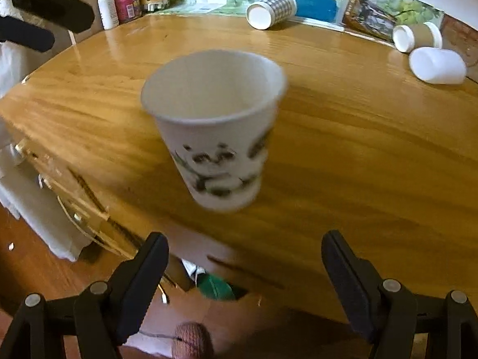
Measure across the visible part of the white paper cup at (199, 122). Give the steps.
Real size: about 6.0 cm
Edge pixels: (144, 108), (266, 140)
Apparent size = sqrt((266 - 144)^2 + (140 - 108)^2) = 126 px
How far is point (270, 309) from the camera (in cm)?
75.2
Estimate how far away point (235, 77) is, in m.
0.14
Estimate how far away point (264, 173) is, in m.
0.19
